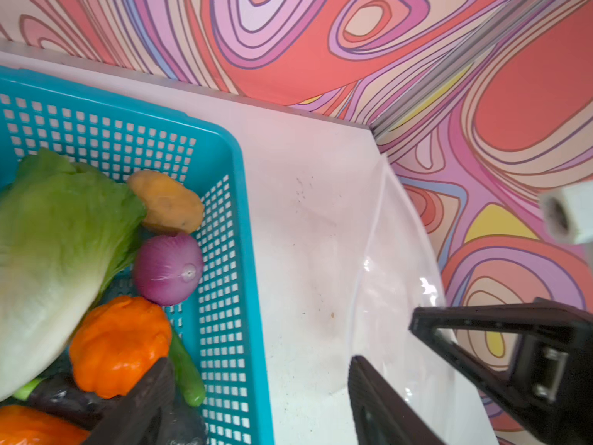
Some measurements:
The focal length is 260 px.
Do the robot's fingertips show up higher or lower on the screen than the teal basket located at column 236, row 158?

lower

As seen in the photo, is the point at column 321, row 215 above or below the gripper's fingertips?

above

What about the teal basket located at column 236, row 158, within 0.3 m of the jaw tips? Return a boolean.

true

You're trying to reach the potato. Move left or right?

left

